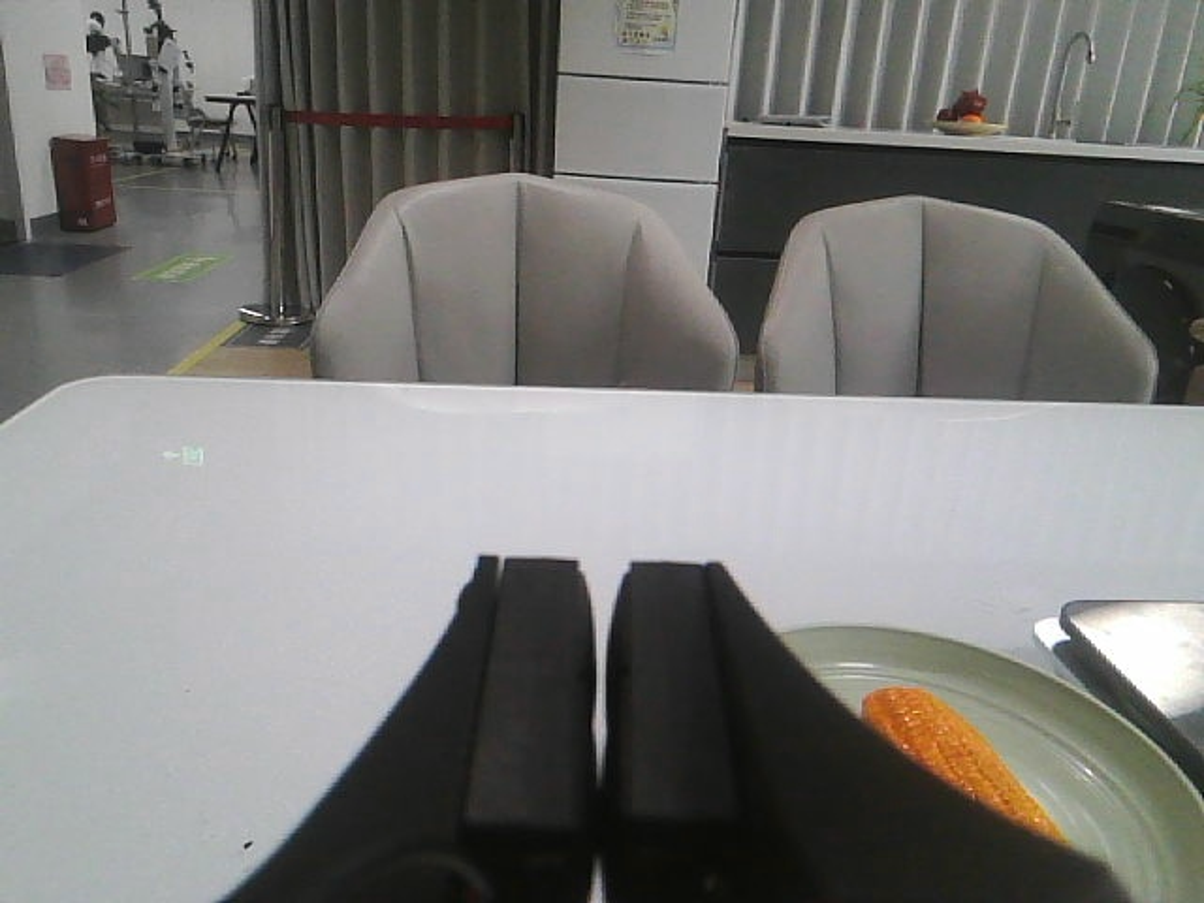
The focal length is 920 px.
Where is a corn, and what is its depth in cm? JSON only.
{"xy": [949, 751], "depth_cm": 34.5}
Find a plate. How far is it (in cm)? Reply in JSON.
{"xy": [1108, 772], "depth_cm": 38.2}
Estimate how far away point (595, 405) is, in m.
0.842
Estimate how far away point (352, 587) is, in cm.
51.8
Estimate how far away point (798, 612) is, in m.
0.521
